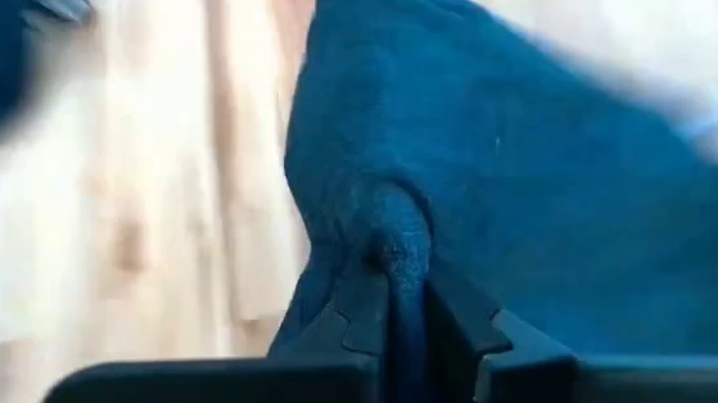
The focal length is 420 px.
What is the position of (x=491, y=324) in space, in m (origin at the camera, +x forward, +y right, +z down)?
(0.067, 0.022, 0.020)

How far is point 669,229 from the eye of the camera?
0.162 m

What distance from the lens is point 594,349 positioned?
15.7 cm

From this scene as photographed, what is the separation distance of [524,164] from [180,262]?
7.47 inches

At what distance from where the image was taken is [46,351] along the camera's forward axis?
0.831ft

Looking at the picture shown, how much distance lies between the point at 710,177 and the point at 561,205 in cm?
5.6

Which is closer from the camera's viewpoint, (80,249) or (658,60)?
(658,60)

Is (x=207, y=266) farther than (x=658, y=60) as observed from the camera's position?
Yes

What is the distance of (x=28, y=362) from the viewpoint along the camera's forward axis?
0.838ft

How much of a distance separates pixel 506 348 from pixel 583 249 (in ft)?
0.426

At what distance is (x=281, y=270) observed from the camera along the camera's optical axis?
0.215 metres

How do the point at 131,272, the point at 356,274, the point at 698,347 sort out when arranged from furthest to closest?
the point at 131,272 > the point at 698,347 > the point at 356,274

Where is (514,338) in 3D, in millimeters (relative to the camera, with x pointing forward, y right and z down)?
(63, 24, 21)

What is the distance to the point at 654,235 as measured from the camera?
0.163 m

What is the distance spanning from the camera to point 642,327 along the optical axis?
6.12 inches

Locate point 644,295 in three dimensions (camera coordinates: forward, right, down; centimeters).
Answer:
(15.8, 11.1, 3.7)

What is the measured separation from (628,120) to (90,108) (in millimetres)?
330

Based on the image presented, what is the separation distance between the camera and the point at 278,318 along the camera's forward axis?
8.23 inches

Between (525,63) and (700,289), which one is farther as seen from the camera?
(525,63)

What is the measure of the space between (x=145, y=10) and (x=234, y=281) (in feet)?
0.716

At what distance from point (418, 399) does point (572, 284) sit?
0.116 m

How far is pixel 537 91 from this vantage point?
19.2 centimetres

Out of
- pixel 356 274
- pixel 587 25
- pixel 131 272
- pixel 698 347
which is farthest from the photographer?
pixel 131 272
